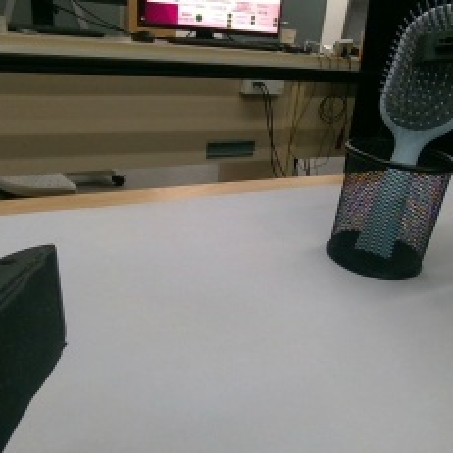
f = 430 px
<question>Would a gripper entering from the right border of the photo reach the cup sooner than one entering from the left border?</question>
<answer>yes</answer>
<question>Sweeping sideways from the photo's centre, which direction gets you to the cup before you hit the edge, right or left?</question>
<answer>right</answer>
